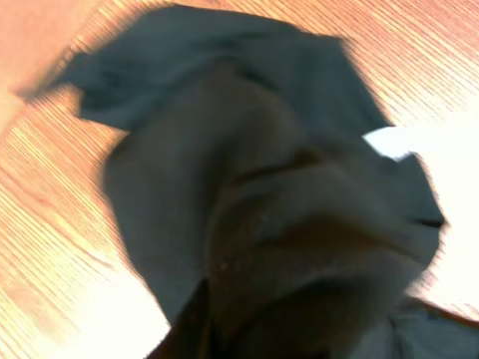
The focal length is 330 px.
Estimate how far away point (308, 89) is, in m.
0.305
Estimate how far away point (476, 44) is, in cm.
29.0
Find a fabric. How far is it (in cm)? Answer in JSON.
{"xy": [225, 109], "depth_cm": 30.6}
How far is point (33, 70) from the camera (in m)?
0.352
